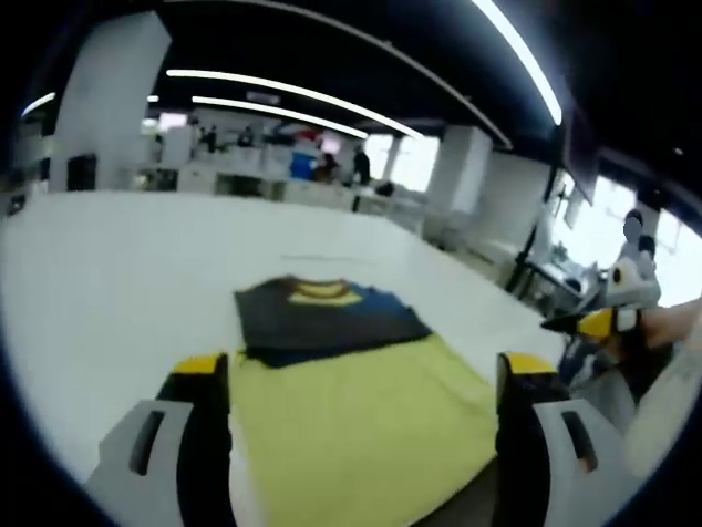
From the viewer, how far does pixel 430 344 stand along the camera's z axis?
0.38 metres

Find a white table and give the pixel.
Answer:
(120,275)

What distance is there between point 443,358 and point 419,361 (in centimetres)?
5.1

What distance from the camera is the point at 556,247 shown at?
7.884 ft

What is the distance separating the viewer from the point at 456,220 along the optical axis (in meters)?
3.48

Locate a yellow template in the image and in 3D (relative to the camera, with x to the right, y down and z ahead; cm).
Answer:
(363, 424), at (1.2, 17.9, 21.7)

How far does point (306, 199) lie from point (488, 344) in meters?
2.33

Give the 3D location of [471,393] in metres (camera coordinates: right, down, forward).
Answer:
(0.176, 0.196, 0.279)

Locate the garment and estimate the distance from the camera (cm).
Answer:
(330,319), 38.5 cm

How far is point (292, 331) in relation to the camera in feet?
1.07

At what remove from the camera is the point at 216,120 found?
17.370 ft

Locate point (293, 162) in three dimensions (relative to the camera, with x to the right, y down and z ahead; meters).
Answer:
(-0.637, -1.108, 2.376)

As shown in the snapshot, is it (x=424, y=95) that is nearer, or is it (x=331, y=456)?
(x=331, y=456)

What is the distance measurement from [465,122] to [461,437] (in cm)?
526.7

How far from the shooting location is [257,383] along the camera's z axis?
23.1cm

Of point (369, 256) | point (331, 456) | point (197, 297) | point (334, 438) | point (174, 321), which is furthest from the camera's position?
point (369, 256)

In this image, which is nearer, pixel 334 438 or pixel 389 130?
pixel 334 438

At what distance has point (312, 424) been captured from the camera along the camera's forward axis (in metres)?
0.20

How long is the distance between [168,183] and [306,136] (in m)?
4.94

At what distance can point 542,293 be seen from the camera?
1.93 m
